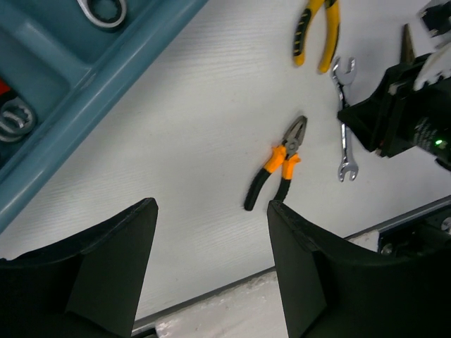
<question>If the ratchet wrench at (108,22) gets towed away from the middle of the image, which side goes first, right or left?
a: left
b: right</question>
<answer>a</answer>
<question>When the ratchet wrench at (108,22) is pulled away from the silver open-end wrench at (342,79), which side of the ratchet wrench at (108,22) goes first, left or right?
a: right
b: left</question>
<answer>b</answer>
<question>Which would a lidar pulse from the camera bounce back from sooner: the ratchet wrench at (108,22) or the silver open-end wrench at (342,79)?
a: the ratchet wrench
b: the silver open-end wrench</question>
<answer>a</answer>
